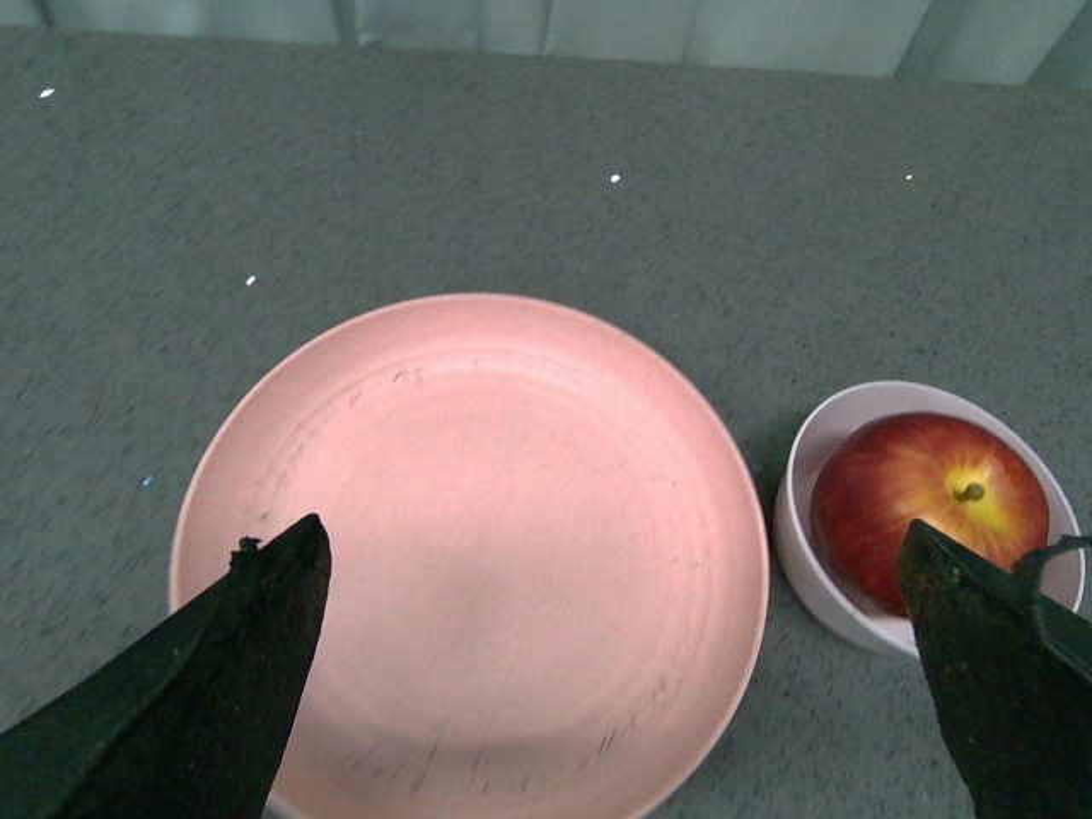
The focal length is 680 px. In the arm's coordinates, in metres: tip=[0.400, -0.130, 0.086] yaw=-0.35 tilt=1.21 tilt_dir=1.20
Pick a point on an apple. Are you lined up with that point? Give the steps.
Apple: at (930, 495)
Spot straight below the gripper: (527, 787)
Offset right in the picture ≈ 0.132 m
Offset up in the picture ≈ 0.079 m
Picture right, in the arm's axes = (cos(yaw), sin(yaw)) = (cos(-0.35), sin(-0.35)) = (0.939, -0.343)
Picture up, in the arm's axes = (-sin(yaw), cos(yaw)) = (0.343, 0.939)
Move = offset right · picture right + offset up · picture up = 0.132 · (0.939, -0.343) + 0.079 · (0.343, 0.939) = (0.151, 0.029) m
Goal = tip + move = (0.400, -0.130) + (0.151, 0.029) = (0.551, -0.101) m
Distance to move = √(0.151² + 0.029²) = 0.154 m
Lined up (within 0.02 m)? 0.154 ≥ 0.02, so no
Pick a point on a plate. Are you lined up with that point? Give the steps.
Plate: at (470, 546)
Spot straight below the gripper: (527, 787)
Offset right in the picture ≈ -0.027 m
Offset up in the picture ≈ 0.085 m
Picture right, in the arm's axes = (cos(yaw), sin(yaw)) = (cos(-0.35), sin(-0.35)) = (0.939, -0.343)
Picture up, in the arm's axes = (-sin(yaw), cos(yaw)) = (0.343, 0.939)
Move = offset right · picture right + offset up · picture up = -0.027 · (0.939, -0.343) + 0.085 · (0.343, 0.939) = (0.004, 0.089) m
Goal = tip + move = (0.400, -0.130) + (0.004, 0.089) = (0.404, -0.041) m
Distance to move = √(0.004² + 0.089²) = 0.089 m
Lined up (within 0.02 m)? 0.089 ≥ 0.02, so no
